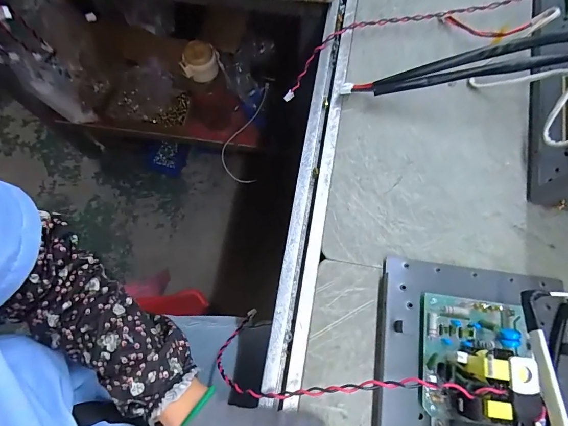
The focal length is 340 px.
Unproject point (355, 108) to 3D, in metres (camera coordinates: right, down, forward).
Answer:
(0.093, -0.137, 0.445)

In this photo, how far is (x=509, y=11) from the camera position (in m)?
0.491

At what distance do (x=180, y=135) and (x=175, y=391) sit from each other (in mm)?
801

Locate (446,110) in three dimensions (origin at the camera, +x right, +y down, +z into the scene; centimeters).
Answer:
(21.5, -13.5, 44.8)

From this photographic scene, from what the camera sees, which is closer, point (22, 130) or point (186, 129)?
point (186, 129)

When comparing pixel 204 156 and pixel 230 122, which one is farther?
pixel 204 156

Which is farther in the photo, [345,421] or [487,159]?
[487,159]

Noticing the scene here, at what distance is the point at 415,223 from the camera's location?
402 millimetres

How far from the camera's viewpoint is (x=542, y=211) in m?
0.411

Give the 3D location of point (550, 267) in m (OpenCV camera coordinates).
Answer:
(0.303, 0.062, 0.386)

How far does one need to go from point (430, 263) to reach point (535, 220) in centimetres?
14.5

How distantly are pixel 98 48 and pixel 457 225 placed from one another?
90.9 centimetres

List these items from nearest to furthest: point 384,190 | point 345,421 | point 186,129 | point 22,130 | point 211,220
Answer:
1. point 345,421
2. point 384,190
3. point 186,129
4. point 211,220
5. point 22,130

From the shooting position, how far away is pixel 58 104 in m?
0.904

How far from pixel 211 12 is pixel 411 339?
779 millimetres

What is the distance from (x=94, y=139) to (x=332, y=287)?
3.772 ft

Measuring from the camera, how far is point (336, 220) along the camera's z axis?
400 millimetres

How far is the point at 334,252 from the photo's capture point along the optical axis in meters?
0.390

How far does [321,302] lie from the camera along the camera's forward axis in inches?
14.64

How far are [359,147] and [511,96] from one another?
8.81 inches

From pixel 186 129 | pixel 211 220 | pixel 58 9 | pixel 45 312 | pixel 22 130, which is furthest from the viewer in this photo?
pixel 22 130

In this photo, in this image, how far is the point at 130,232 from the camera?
116.4 centimetres

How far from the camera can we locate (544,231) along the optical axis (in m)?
0.402
